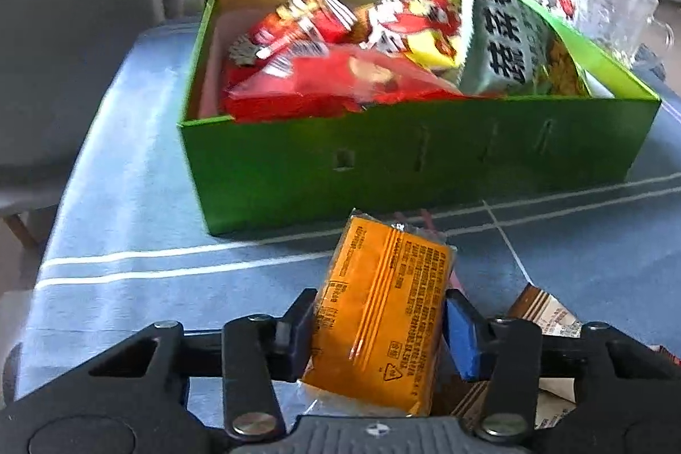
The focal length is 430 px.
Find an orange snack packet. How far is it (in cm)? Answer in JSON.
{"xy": [386, 302], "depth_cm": 12.5}
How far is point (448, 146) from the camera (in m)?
0.202
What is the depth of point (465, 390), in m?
0.145
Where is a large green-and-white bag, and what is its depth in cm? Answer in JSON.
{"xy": [503, 41], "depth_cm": 19.9}
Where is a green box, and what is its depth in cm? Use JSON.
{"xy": [412, 166], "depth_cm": 20.6}
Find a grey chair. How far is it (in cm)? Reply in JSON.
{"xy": [37, 18], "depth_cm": 35.9}
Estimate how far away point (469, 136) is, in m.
0.200
